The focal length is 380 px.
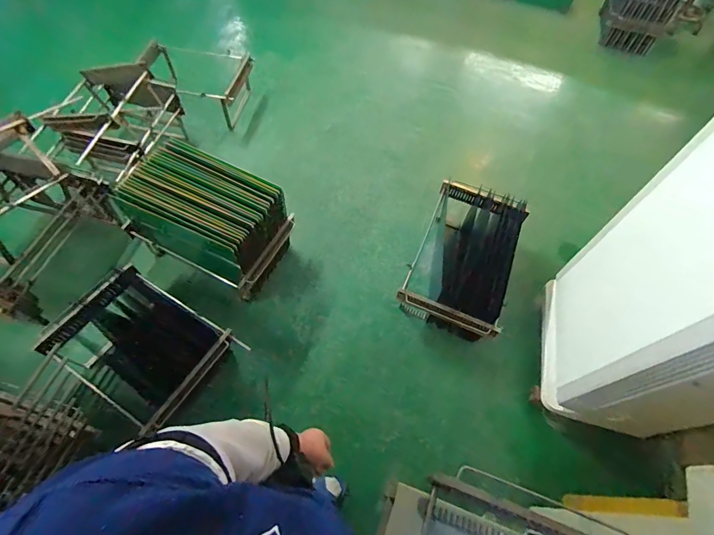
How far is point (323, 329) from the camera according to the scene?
1.76 meters

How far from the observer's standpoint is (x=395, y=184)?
2272mm

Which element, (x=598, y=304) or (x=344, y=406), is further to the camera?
(x=344, y=406)

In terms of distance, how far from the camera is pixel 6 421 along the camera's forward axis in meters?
0.98

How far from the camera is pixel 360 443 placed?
149.0 centimetres

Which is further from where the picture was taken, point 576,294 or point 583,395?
point 576,294

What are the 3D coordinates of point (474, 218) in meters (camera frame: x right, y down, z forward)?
(0.560, -0.233, 1.801)

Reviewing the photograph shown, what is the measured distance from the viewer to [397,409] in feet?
5.18

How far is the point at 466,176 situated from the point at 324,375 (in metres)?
1.43

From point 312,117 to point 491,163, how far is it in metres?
1.22

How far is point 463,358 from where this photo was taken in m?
1.74

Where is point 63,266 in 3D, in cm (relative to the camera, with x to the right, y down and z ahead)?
(-136.6, -0.3, 176.1)

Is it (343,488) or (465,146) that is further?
(465,146)

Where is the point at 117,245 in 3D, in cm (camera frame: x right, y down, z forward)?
(-117.3, -10.9, 185.3)

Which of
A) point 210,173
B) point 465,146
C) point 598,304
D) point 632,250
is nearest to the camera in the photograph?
point 632,250

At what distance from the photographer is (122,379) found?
64.64 inches

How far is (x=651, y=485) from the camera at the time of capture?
1.25 m

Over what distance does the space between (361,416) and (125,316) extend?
110.4 cm

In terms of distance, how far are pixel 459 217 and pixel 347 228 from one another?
61.3 cm

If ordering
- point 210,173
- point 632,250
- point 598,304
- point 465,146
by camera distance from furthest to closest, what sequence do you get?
1. point 465,146
2. point 210,173
3. point 598,304
4. point 632,250

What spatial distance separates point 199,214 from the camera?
60.44 inches

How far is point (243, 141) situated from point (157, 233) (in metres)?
0.86

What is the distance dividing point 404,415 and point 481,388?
1.221ft
